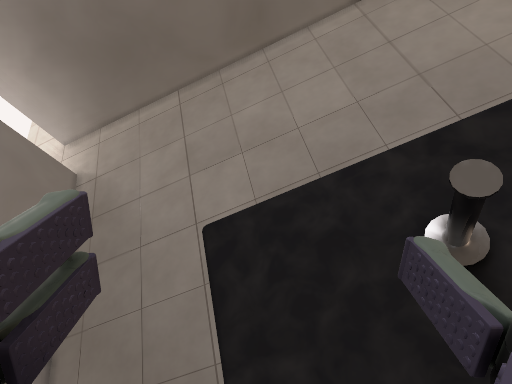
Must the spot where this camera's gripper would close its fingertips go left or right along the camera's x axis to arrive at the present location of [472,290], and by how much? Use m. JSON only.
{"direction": "right", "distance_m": 0.065}

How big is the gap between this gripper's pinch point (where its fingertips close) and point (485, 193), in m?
0.25

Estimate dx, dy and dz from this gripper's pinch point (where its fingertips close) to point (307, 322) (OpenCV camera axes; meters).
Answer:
(0.067, 0.140, 0.283)

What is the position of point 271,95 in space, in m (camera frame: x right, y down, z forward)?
(0.085, -0.526, 1.806)

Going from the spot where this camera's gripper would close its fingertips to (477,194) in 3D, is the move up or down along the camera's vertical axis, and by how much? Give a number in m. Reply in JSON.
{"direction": "up", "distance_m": 0.021}

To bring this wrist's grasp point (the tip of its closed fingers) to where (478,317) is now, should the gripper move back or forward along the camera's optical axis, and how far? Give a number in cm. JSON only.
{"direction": "back", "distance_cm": 4.3}

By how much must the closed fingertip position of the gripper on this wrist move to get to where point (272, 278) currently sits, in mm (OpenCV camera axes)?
(26, 97, 329)

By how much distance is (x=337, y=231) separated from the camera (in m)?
0.46

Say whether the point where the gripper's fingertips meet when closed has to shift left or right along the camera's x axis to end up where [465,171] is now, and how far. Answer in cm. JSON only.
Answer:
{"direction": "right", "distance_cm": 19.0}

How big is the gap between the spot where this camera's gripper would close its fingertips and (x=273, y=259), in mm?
353

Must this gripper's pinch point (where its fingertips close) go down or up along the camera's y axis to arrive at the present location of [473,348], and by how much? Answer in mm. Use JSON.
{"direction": "down", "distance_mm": 19}

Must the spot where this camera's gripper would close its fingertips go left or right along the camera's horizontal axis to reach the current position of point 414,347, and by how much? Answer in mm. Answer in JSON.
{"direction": "right", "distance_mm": 176}

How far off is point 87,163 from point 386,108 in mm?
1766

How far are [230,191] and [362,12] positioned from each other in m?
1.31

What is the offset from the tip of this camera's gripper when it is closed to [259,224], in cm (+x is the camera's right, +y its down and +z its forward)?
(0.8, 2.8, 38.2)

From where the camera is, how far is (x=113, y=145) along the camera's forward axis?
6.858 ft

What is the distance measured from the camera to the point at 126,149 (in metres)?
2.02

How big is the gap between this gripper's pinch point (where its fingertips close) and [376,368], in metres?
0.32

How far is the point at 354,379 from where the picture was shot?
366 mm

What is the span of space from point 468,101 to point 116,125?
6.514 feet
